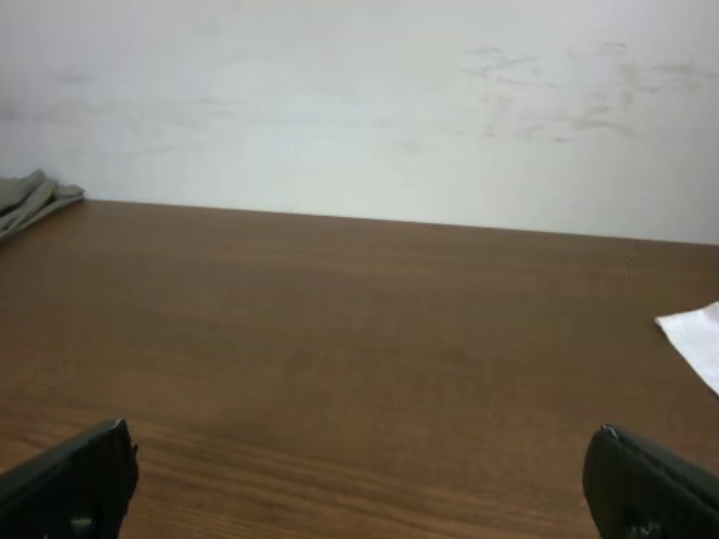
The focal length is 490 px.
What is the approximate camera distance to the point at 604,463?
0.291ft

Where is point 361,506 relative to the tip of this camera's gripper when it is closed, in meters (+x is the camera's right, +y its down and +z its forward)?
(0.001, 0.102, 0.184)

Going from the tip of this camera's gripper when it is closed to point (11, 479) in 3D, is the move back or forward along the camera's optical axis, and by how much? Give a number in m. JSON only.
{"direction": "back", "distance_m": 0.028}

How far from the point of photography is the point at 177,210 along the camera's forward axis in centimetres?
69.0

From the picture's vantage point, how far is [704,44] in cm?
48.2

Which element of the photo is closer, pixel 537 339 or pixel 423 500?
pixel 423 500

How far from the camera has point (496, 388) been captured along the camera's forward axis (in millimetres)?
364

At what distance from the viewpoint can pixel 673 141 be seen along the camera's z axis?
528 mm

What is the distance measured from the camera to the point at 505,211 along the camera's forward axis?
1.979 feet

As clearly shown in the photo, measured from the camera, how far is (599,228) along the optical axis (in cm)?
58.8

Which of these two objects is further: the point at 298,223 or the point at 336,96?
the point at 298,223

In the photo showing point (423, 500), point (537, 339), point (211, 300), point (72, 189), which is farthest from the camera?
point (72, 189)

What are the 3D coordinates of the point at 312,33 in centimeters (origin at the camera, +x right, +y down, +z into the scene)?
(-5.4, -27.1, 55.5)

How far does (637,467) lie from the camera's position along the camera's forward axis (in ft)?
0.26

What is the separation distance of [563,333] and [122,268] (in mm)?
460

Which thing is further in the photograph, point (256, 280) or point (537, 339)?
point (256, 280)

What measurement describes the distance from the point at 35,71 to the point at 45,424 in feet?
1.76

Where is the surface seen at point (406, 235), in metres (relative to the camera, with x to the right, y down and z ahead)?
(0.058, -0.042, 0.603)

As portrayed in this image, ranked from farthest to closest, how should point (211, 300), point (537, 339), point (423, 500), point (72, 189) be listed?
1. point (72, 189)
2. point (211, 300)
3. point (537, 339)
4. point (423, 500)

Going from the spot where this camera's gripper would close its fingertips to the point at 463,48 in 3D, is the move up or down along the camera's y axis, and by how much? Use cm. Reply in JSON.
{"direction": "up", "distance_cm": 27.7}

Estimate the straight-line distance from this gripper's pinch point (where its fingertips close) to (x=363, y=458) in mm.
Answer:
230

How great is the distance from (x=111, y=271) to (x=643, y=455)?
1.819 feet

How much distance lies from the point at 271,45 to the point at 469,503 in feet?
1.71

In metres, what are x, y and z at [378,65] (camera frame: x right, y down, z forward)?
(0.022, -0.235, 0.556)

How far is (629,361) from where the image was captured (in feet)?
1.27

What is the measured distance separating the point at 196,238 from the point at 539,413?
0.44 meters

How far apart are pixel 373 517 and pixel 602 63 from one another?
0.49 metres
